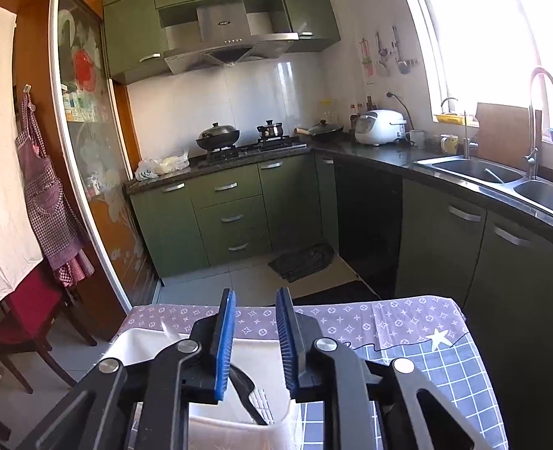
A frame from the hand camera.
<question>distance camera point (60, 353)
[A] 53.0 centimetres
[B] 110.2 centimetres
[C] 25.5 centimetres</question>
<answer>B</answer>
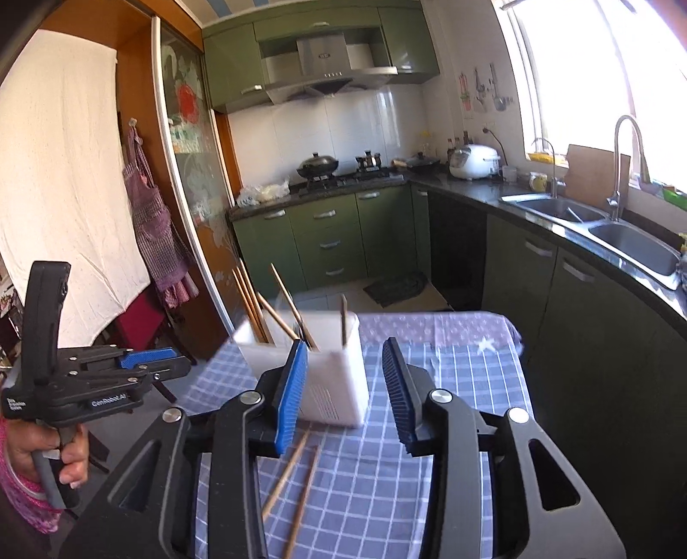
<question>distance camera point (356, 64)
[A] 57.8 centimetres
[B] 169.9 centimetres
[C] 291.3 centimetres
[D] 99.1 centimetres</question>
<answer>B</answer>
